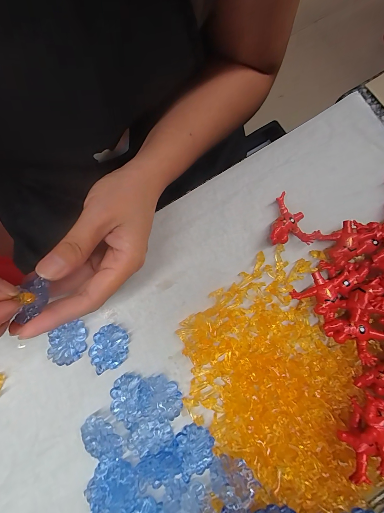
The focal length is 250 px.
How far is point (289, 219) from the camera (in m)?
0.214
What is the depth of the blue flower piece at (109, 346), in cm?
20.8
